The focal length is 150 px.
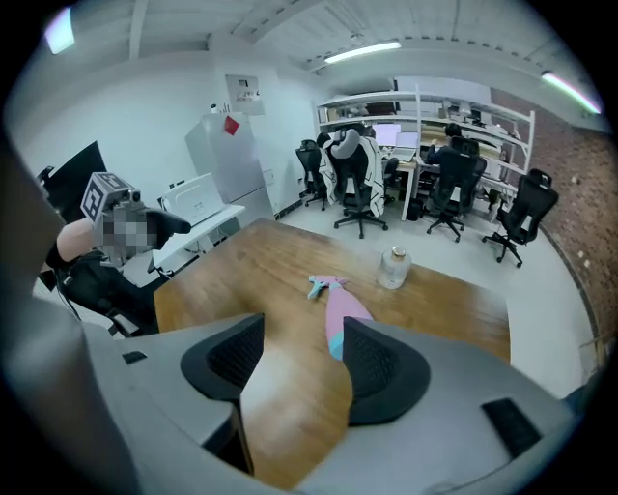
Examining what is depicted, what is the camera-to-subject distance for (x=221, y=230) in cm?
166.5

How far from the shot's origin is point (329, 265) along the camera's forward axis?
0.403 m

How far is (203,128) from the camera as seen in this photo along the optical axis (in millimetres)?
858

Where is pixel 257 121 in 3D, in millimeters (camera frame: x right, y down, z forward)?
(-618, -1587, 1478)

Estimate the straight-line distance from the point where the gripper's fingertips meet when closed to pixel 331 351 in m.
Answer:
0.144

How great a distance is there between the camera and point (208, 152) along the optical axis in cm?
100.6

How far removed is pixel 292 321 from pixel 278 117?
250.7 cm

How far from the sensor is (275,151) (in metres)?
1.888

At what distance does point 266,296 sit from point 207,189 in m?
0.771

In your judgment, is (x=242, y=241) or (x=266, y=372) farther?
(x=242, y=241)

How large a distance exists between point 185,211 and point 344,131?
4.280ft

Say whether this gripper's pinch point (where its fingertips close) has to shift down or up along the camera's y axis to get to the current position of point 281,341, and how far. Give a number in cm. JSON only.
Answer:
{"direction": "down", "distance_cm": 13.9}

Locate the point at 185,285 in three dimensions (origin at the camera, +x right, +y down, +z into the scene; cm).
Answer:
(-41.4, 13.9, 41.1)

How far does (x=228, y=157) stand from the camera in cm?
111.9

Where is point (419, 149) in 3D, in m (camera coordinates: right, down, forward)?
(1.764, -1.492, 1.673)

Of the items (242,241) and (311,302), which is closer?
(311,302)

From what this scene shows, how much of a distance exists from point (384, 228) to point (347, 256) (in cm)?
149.9

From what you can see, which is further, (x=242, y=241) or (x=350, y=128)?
(x=350, y=128)

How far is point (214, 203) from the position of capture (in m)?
0.806

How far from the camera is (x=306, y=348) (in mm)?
242

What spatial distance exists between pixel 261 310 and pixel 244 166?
1.443 m

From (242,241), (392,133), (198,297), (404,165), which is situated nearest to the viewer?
(198,297)

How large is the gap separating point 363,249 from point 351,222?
1555 mm

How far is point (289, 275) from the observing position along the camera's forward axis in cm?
39.8

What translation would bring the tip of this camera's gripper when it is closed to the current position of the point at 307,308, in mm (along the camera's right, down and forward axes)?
(11, 88, 203)

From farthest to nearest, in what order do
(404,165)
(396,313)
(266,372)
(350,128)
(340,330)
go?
(404,165) → (350,128) → (396,313) → (266,372) → (340,330)

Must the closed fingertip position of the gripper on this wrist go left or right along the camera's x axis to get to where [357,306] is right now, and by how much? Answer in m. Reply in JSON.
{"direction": "right", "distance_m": 0.094}
